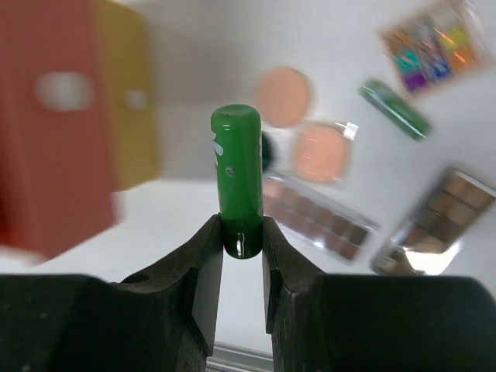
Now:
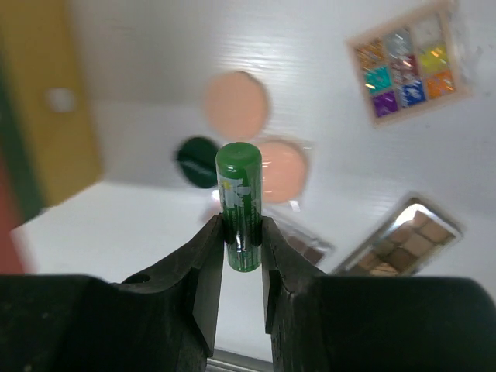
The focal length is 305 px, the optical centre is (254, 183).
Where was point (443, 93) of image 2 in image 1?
[467, 68]
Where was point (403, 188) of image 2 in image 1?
[442, 159]
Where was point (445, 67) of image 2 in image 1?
[465, 45]
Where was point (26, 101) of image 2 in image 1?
[112, 95]
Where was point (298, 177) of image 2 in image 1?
[341, 156]
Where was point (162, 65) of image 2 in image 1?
[219, 69]
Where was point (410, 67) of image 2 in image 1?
[434, 47]
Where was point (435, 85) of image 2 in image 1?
[458, 61]
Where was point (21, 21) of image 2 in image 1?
[114, 35]
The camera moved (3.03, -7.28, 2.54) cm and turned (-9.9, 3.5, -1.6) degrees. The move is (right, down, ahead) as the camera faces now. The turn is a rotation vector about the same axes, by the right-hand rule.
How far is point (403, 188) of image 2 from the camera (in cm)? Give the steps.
In image 1: (442, 159)
Lens distortion: small
Without the rotation = (442, 159) rotated by (9.9, -3.5, 1.6) degrees = (423, 112)
Parallax in y = 112 - 188 = -76 px
Pixels from centre = 112 - 183 = -71 px
Depth = (focal length * move down - pixels from centre * move ahead) / parallax = (305 * (-7.28) - (-71) * 2.54) / (-76) = (-2220.4 - (-180.34)) / (-76) = -2040.06 / (-76) = 26.8 cm
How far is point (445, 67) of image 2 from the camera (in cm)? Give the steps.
In image 1: (465, 45)
Lens distortion: small
Without the rotation = (465, 45) rotated by (9.9, -3.5, 1.6) degrees = (462, -11)
Parallax in y = -11 - 67 = -78 px
Pixels from centre = -11 - 183 = -194 px
Depth = (focal length * move down - pixels from centre * move ahead) / parallax = (305 * (-7.28) - (-194) * 2.54) / (-78) = (-2220.4 - (-492.76)) / (-78) = -1727.64 / (-78) = 22.1 cm
